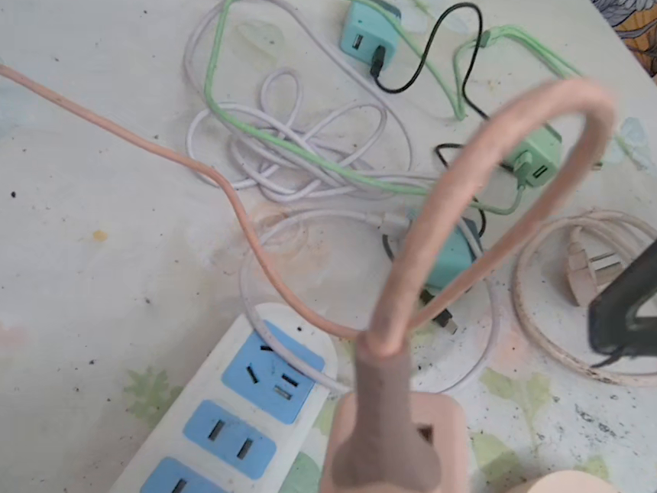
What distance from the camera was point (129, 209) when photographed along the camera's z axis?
0.28m

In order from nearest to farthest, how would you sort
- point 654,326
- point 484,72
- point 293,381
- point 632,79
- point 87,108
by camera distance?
point 654,326 → point 293,381 → point 87,108 → point 484,72 → point 632,79

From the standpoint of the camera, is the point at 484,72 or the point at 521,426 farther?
the point at 484,72

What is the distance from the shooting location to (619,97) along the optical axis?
0.56 meters

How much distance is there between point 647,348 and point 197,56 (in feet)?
1.02

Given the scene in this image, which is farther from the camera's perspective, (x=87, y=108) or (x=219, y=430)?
(x=87, y=108)

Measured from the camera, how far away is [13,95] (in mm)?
290

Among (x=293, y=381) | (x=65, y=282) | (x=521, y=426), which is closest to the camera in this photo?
(x=293, y=381)

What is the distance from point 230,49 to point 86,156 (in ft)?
0.43

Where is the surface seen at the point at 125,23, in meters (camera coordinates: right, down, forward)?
(-0.122, -0.126, 0.348)

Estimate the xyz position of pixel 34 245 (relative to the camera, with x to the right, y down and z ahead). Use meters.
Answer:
(-0.129, 0.001, 0.249)

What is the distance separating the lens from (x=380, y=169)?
1.175ft

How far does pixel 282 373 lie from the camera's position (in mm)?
220

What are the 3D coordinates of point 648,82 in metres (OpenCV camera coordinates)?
(0.399, -0.189, 0.616)

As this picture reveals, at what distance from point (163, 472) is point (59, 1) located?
277mm

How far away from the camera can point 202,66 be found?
35.1 cm

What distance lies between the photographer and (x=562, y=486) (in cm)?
23.3

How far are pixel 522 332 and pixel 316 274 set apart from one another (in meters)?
0.14

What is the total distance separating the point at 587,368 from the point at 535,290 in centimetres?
6.3

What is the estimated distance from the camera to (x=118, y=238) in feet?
0.87

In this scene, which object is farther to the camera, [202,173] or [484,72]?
[484,72]

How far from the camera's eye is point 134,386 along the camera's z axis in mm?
227

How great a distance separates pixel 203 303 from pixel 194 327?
0.043 feet
